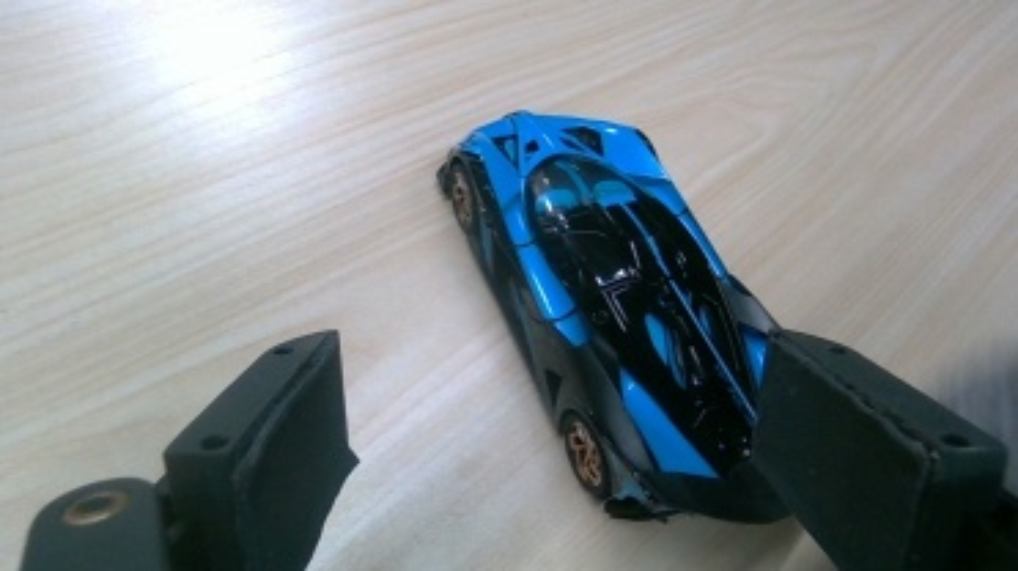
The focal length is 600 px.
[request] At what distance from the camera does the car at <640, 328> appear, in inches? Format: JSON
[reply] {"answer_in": 6.0}
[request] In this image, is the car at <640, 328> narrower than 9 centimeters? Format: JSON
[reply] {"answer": true}
